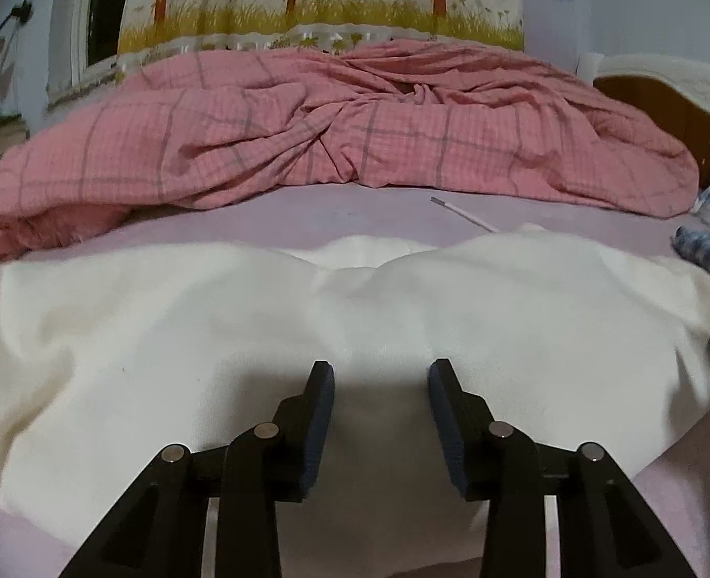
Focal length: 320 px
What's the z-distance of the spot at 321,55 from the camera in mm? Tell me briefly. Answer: Looks like 533 mm.
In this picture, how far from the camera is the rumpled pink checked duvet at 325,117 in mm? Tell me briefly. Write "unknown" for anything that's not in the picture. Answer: Depth: 427 mm.
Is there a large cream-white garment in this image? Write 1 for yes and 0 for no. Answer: 1
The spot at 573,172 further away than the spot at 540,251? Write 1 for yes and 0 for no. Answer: 1
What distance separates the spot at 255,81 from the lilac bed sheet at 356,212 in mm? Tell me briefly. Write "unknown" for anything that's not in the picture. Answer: 326 mm
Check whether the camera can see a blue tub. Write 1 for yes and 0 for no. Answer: 0
